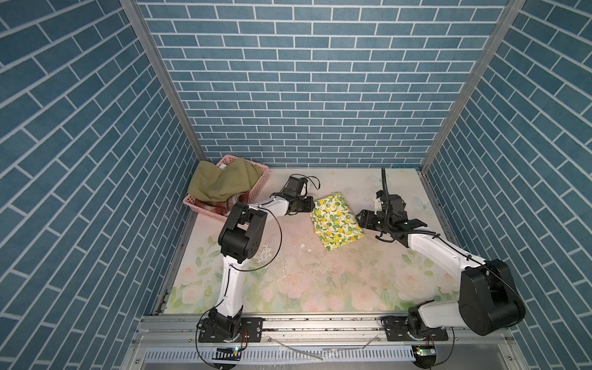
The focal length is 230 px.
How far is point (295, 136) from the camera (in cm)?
112.5
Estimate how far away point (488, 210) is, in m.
0.831
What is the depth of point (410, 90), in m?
0.946
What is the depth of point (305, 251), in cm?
93.4
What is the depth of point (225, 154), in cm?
119.1
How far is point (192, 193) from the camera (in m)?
1.021
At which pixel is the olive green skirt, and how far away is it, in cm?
(208, 181), 108.8 cm
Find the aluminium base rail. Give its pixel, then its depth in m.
(328, 342), 0.735 m
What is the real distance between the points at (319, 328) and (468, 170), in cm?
85.0
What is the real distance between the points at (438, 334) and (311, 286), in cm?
44.1
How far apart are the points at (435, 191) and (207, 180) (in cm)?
115.8
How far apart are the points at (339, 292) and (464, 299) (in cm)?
45.5
